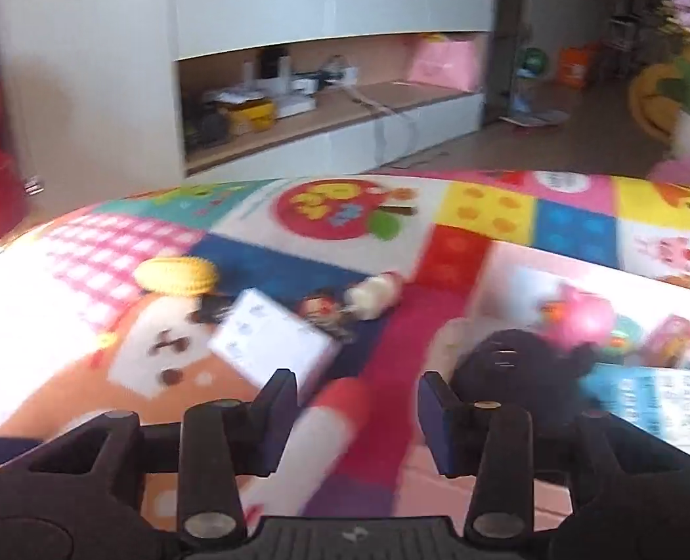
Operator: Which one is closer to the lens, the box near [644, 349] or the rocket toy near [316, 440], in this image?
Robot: the rocket toy
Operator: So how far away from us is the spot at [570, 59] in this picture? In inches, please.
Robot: about 144.6 inches
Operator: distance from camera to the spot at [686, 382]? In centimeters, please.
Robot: about 22.3 centimeters
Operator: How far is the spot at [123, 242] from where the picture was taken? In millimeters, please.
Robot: about 453 millimeters
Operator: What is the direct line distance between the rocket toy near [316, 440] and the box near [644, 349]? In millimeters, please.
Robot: about 246 millimeters
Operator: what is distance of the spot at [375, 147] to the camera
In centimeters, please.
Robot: about 187.0 centimeters
